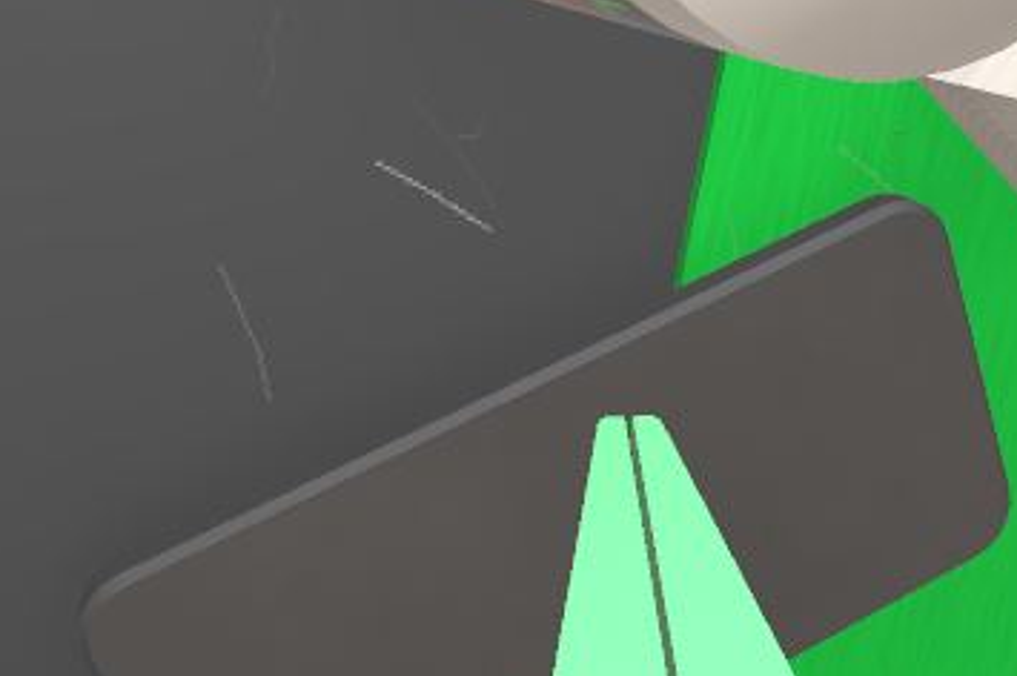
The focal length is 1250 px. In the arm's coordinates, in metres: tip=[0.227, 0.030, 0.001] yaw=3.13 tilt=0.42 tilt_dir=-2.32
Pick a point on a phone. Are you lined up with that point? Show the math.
Phone: at (445, 537)
Going straight down, the gripper lands at: (521, 317)
Gap right in the picture: about -0.018 m
Gap up in the picture: about -0.030 m
Picture right, in the arm's axes = (cos(yaw), sin(yaw)) = (cos(3.13), sin(3.13)) = (-1.000, 0.012)
Picture up, in the arm's axes = (-sin(yaw), cos(yaw)) = (-0.012, -1.000)
Move = gap right * picture right + gap up * picture up = -0.018 * (-1.000, 0.012) + (-0.030) * (-0.012, -1.000) = (0.018, 0.030) m
Target = tip + move = (0.227, 0.030) + (0.018, 0.030) = (0.245, 0.060) m
Length of the move = sqrt(0.018^2 + 0.030^2) = 0.035 m
Lined up (within 0.02 m)? 0.035 >= 0.02, so no
